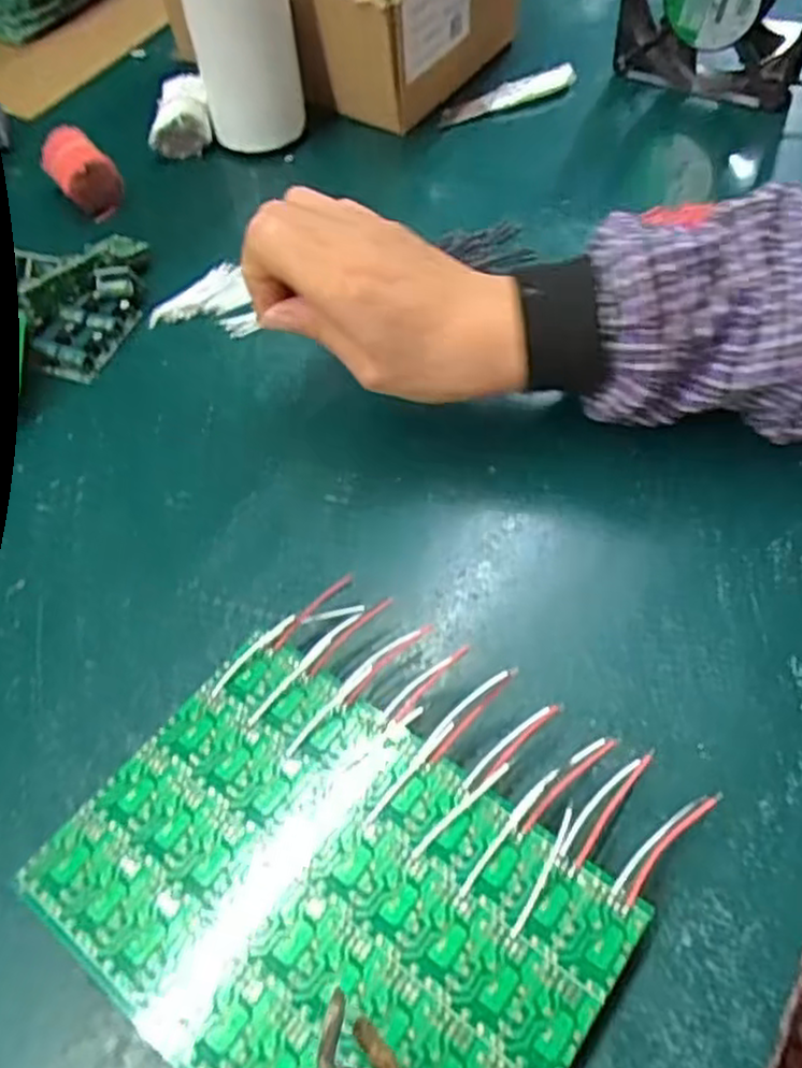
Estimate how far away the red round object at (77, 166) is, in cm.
50.1
